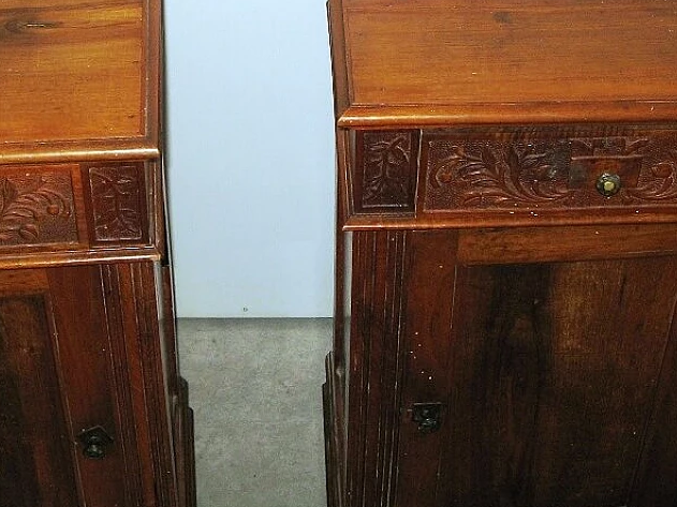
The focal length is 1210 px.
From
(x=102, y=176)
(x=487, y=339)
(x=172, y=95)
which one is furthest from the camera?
(x=172, y=95)

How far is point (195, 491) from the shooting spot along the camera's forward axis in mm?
1973

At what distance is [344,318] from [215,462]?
0.42 meters

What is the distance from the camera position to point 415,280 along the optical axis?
1.40 meters

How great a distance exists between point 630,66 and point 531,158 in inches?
5.6

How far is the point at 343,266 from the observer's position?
5.62 ft

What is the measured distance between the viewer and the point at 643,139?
4.16 feet

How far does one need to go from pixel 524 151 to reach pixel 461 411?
0.42 metres

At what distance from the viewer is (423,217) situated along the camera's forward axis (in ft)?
4.32

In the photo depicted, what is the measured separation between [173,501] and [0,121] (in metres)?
0.60

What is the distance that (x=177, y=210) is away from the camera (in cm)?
209

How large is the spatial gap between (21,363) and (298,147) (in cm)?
76

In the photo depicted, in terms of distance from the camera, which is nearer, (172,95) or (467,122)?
(467,122)

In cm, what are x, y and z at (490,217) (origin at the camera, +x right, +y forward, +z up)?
(16, 132, 4)

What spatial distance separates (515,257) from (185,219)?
2.82ft

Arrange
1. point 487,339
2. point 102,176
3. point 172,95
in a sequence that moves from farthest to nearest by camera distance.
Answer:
point 172,95, point 487,339, point 102,176

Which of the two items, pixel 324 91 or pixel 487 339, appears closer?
pixel 487 339

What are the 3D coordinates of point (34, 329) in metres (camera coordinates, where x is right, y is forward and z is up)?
(-0.34, 1.36, -0.09)

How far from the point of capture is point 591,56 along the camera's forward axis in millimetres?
1300

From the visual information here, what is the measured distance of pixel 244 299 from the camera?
225 cm

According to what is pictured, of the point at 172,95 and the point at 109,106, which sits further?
the point at 172,95

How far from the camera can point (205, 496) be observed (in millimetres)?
1966

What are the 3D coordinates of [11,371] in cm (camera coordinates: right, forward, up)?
(-38, 140, -14)
